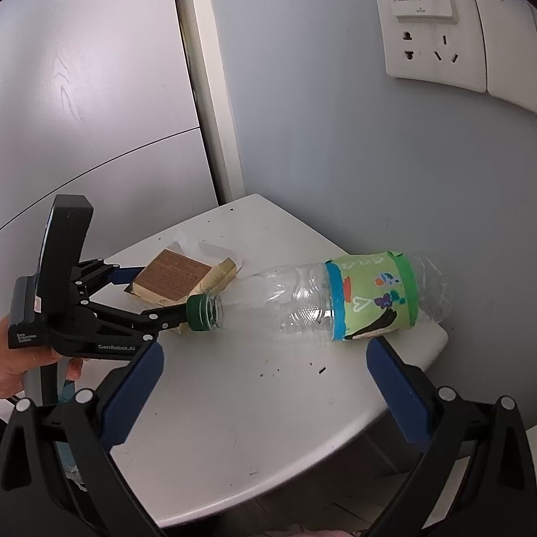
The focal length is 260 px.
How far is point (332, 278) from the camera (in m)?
0.161
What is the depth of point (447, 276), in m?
0.168
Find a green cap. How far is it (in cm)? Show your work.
Position in the image: (200, 313)
Endpoints: (199, 294), (201, 331)
Size in pixels = √((201 - 199)² + (331 - 294)²) = 37 px
True size ≈ 2.5 cm
Distance from the camera = focal length × true size / size in pixels = 260 × 2.5 / 37 = 17.6 cm
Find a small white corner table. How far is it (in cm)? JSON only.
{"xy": [266, 413], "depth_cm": 14.8}
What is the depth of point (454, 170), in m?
0.126
